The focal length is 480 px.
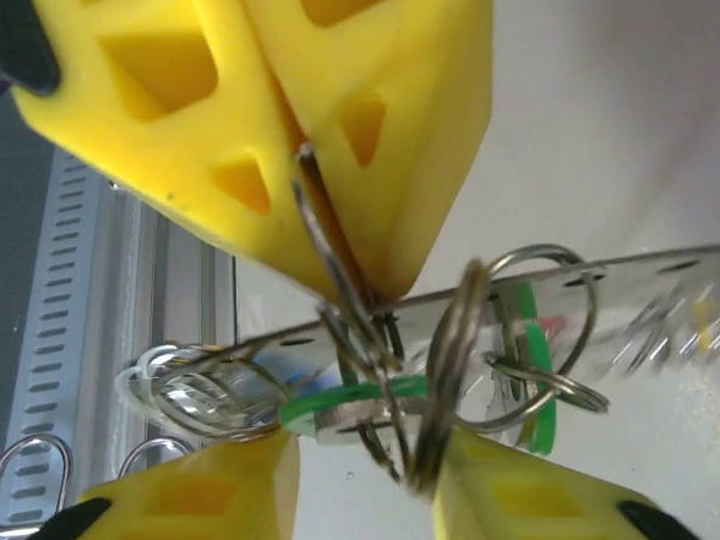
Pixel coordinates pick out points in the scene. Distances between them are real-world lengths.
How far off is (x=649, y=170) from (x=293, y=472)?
27.3 centimetres

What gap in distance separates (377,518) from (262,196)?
8.22 inches

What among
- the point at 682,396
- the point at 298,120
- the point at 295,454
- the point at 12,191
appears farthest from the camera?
the point at 12,191

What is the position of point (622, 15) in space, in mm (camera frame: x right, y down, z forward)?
(178, -173, 326)

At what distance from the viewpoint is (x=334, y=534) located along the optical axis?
0.22 metres

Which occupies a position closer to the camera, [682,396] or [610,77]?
[682,396]

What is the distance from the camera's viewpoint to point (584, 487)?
0.07 metres

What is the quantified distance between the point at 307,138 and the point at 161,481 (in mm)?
54

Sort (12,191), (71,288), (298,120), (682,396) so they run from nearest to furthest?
(298,120)
(682,396)
(71,288)
(12,191)

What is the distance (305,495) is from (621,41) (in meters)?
0.34

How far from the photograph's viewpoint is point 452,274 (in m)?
0.27

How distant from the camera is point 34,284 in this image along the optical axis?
0.30m

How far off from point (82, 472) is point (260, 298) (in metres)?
0.13

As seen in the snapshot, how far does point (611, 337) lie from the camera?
0.770 feet

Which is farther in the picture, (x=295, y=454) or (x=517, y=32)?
(x=517, y=32)

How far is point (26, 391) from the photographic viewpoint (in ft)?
0.88

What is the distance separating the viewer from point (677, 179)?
0.885 ft

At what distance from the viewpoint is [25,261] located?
0.30 meters

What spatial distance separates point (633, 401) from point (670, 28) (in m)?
0.25

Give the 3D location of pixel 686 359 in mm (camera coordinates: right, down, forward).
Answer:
(157, 43, 230)

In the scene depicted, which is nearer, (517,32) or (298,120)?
(298,120)

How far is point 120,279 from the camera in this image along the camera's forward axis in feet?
0.95

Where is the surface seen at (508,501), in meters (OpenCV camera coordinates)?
(0.022, 0.034, 0.070)
